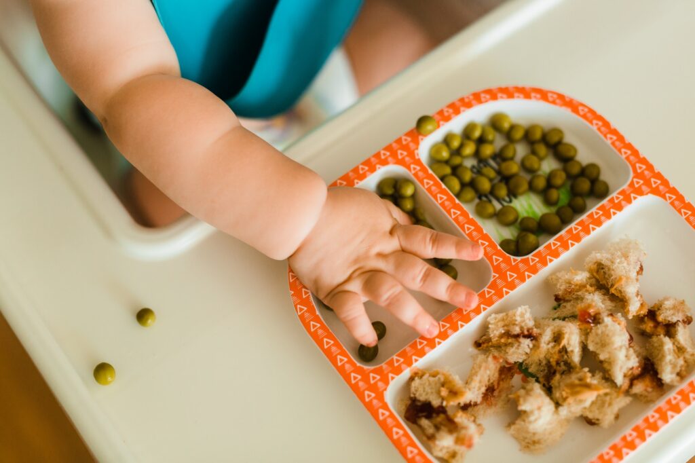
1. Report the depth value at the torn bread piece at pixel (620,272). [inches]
about 17.3 in
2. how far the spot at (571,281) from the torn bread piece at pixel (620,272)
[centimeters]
about 2.3 cm
